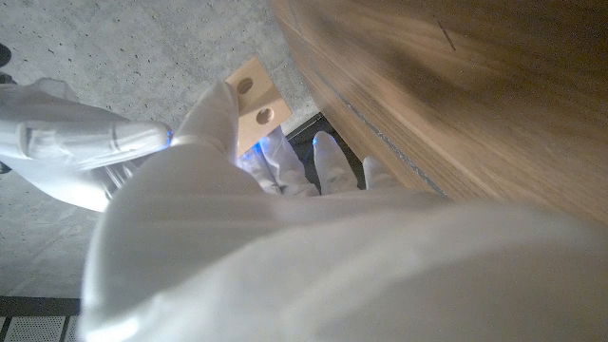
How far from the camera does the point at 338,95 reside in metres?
0.462

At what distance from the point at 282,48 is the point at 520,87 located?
2.215 ft

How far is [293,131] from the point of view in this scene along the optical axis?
2.805 feet

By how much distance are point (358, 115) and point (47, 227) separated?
1129mm

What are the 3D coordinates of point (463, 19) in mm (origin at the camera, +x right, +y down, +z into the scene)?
(96, -85, 124)

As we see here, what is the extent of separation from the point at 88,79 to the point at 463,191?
0.830 meters

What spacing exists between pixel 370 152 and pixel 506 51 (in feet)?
1.210

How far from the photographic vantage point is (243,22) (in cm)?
59.6

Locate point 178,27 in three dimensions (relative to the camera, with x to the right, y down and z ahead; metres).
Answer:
(-0.316, -0.358, 0.550)

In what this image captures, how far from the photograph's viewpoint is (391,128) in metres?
0.303

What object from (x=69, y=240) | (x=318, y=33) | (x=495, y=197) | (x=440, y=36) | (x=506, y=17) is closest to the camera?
(x=506, y=17)

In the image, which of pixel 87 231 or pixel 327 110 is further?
pixel 87 231

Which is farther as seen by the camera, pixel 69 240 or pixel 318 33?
pixel 69 240

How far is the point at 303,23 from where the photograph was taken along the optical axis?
0.405 metres

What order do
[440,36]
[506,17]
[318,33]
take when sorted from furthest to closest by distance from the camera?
1. [318,33]
2. [440,36]
3. [506,17]

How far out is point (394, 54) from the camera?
0.201 m

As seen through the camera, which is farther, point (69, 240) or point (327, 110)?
point (69, 240)

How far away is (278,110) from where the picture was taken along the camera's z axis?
12.7 cm

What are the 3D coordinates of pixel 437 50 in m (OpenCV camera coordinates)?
(0.100, -0.084, 0.154)

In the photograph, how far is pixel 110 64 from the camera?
548mm

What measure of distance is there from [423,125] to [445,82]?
2.66 inches

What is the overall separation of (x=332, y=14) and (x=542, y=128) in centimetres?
25.0

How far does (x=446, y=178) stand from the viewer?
9.46 inches
